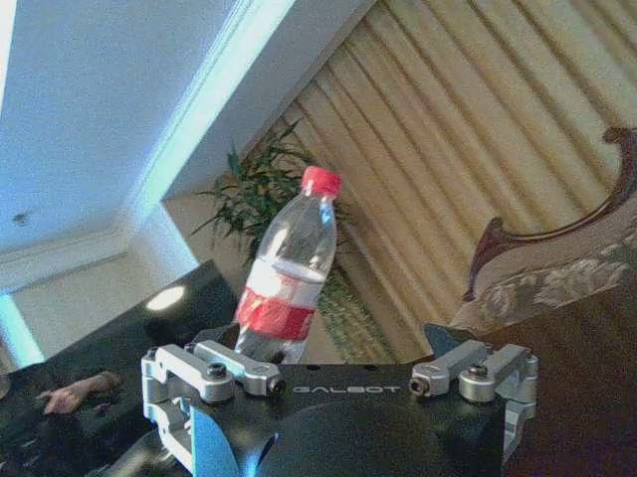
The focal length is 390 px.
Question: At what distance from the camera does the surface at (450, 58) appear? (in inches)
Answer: about 88.5 inches

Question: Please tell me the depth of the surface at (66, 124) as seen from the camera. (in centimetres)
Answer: about 198.9 centimetres

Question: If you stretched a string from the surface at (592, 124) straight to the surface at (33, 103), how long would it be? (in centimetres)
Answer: about 267.5 centimetres

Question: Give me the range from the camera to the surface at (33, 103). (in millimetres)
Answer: about 1751 millimetres

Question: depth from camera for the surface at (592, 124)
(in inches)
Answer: about 76.2 inches

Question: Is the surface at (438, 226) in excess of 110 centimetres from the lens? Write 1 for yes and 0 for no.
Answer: 1

